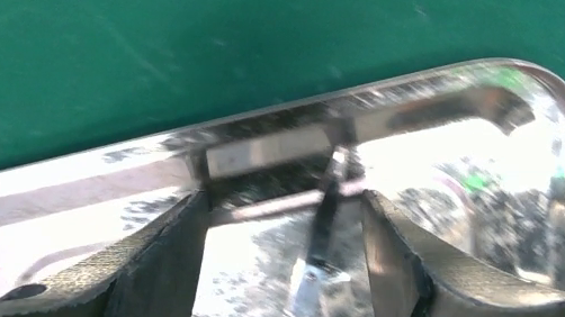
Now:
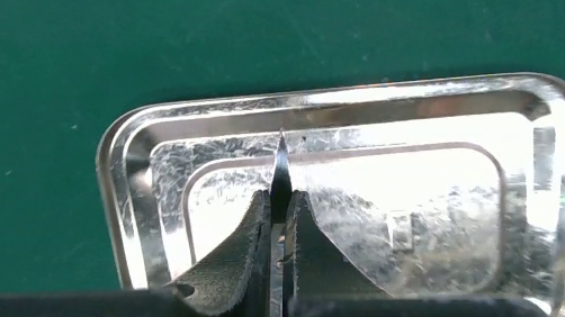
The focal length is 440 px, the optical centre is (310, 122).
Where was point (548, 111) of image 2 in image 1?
[529, 111]
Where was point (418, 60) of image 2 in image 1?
[321, 64]
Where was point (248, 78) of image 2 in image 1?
[67, 128]
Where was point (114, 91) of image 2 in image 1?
out of view
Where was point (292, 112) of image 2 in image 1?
[146, 169]
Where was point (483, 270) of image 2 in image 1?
out of view
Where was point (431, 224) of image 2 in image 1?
hidden
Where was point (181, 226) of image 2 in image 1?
out of view
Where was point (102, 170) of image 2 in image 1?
out of view
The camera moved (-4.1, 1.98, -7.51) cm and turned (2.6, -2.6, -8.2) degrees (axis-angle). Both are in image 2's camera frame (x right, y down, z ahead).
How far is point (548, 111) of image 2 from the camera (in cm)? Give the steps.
Same point in image 1: (529, 111)
Lens distortion: small
With the camera's turn undone = (529, 111) rotated by (-2.6, 2.6, 8.2) degrees = (553, 164)
Parallax in y = 164 - 111 = 53 px
Pixels from centre = 164 - 122 = 42 px
Depth = (focal length * move down - pixels from centre * move ahead) / parallax = (440 * 1.98 - 42 * (-7.51)) / 53 = (871.2 - (-315.42)) / 53 = 1186.62 / 53 = 22.4 cm
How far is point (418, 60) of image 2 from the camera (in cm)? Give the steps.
Same point in image 1: (321, 64)
Lens distortion: small
With the camera's turn undone = (321, 64) rotated by (-2.6, 2.6, 8.2) degrees = (348, 88)
Parallax in x = 348 - 418 = -70 px
Pixels from centre = 348 - 310 = 38 px
Depth = (focal length * move right - pixels from centre * move ahead) / parallax = (440 * (-4.1) - 38 * (-7.51)) / (-70) = (-1804 - (-285.38)) / (-70) = -1518.62 / (-70) = 21.7 cm
